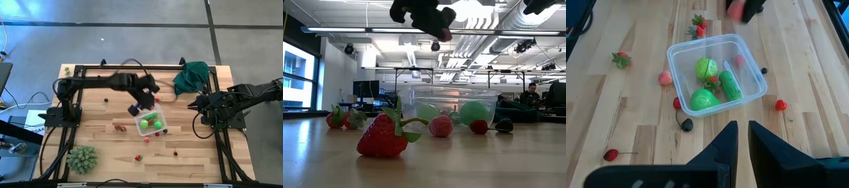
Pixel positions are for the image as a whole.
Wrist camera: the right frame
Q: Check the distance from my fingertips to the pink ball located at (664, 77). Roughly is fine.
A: 33 centimetres
